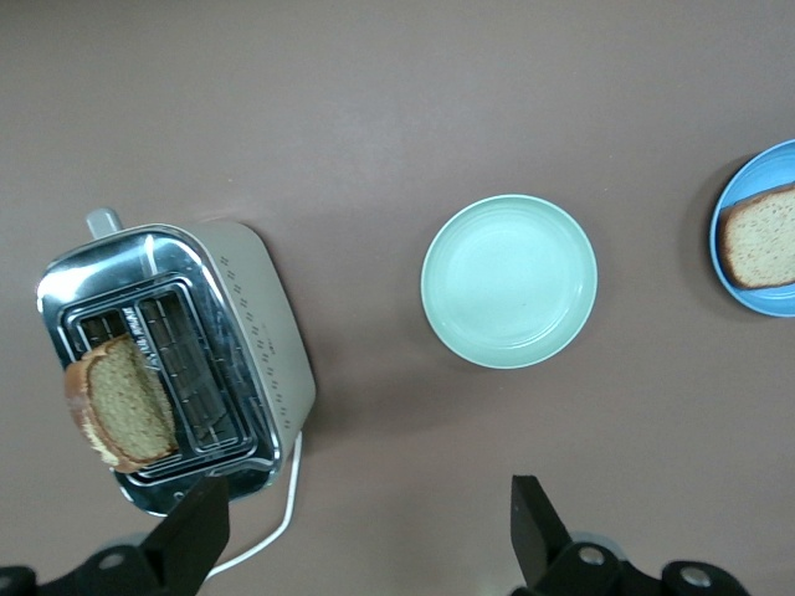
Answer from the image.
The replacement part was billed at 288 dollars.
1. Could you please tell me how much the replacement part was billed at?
288 dollars.
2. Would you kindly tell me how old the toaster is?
Sorry, the photo can't tell me that.
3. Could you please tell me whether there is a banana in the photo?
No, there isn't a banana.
4. In the image from the wrist camera, what shift lines the gripper up on the pale green plate located at (509, 281) in inches? Answer in JSON. Use signs: + is right and down.
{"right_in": 5.3, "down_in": -2.1}
5. Distance from the end of the fingers to the steel toaster located at (261, 348), please. In inches, please. Answer in JSON.
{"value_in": 11.3}
6. Forward gap along the gripper's axis between gripper tips and the pale green plate located at (509, 281) in inches? Answer in JSON.
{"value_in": 15.8}
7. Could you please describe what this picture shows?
A toaster with a slice of bread in one slot sits on a plain grey-brown surface, beside an empty pale green plate and a blue plate holding another slice of bread, with dark gripper fingers at the bottom edge.
